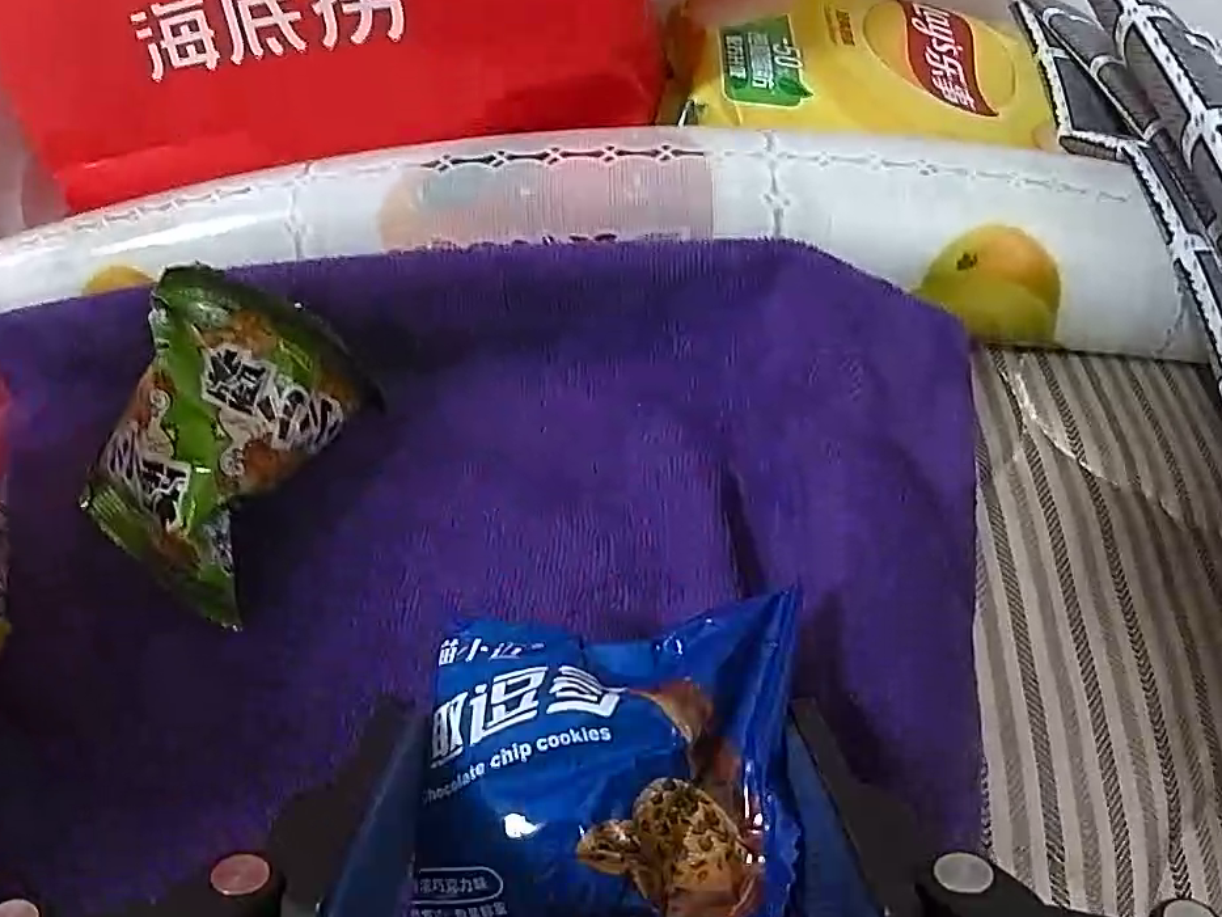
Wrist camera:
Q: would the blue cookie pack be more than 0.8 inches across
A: yes
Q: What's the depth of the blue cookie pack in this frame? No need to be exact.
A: 4 inches
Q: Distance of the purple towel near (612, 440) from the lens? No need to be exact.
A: 7 inches
